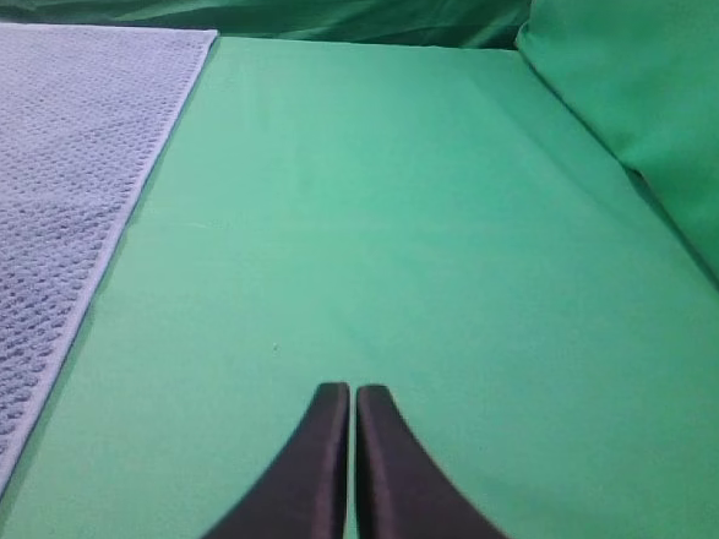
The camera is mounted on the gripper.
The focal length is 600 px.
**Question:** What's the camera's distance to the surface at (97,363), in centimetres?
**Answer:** 29.3 centimetres

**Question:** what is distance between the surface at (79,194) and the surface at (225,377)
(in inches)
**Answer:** 7.4 inches

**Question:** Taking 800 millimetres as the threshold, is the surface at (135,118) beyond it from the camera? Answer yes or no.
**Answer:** no

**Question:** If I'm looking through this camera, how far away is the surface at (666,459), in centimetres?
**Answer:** 27.2 centimetres

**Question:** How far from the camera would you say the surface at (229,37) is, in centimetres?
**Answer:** 65.2 centimetres

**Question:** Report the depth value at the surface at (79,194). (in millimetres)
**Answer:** 394 millimetres

